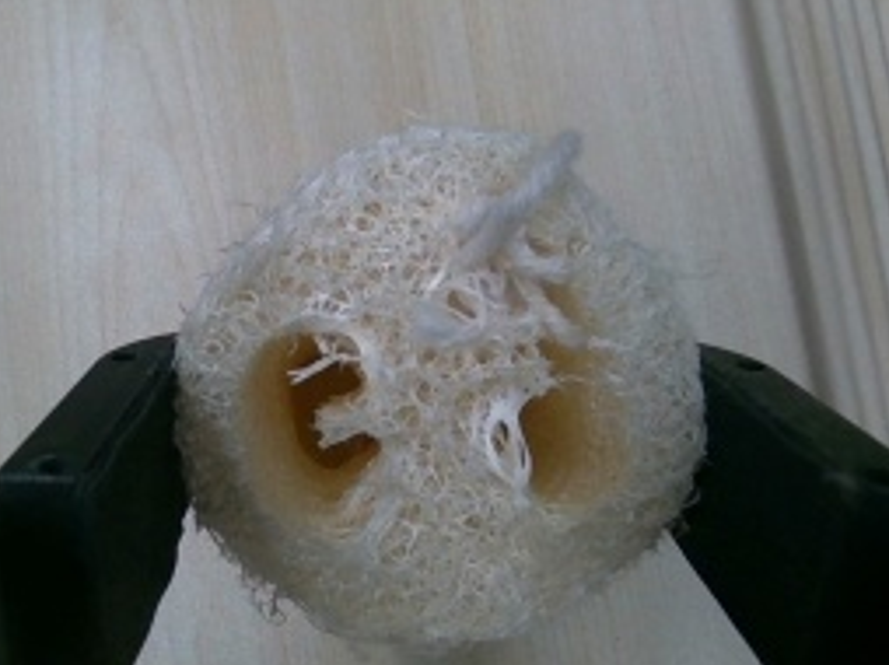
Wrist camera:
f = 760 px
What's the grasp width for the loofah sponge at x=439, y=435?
About 2.1 inches

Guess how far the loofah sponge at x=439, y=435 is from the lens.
About 2.9 inches

